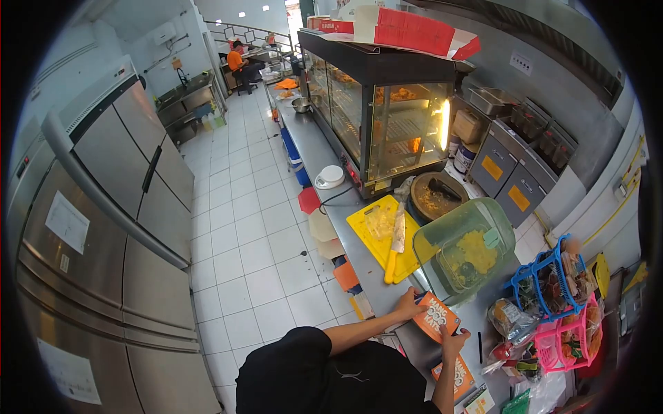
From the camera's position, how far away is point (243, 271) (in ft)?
5.561

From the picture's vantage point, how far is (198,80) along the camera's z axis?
283.5cm

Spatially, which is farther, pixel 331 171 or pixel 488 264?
pixel 331 171

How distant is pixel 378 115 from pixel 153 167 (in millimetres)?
1857

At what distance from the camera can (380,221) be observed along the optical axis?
0.843 meters

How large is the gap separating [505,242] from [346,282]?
3.298 ft

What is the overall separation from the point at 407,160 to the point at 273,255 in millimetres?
1358

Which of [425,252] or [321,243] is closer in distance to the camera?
[425,252]

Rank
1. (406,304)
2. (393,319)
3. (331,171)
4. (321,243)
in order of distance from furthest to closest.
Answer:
(321,243), (331,171), (406,304), (393,319)

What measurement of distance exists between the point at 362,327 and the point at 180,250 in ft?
5.588

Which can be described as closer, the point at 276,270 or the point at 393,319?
the point at 393,319

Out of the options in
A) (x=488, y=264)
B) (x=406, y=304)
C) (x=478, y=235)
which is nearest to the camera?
(x=406, y=304)

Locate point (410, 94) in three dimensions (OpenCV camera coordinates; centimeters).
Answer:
(33.5, -49.6, 74.7)

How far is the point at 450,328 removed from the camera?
0.535m

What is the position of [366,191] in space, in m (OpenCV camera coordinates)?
(0.153, -0.090, 0.905)

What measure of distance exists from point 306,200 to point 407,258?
1.081 m

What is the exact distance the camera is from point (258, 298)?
153.5 centimetres

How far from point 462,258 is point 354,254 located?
47.0cm

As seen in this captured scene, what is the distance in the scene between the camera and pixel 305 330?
438 millimetres

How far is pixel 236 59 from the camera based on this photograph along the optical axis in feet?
10.002

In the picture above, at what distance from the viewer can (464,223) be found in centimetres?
78.0

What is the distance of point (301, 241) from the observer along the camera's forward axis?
1829 mm

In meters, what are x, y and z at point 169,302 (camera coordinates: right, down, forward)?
(-1.110, 0.621, 1.042)
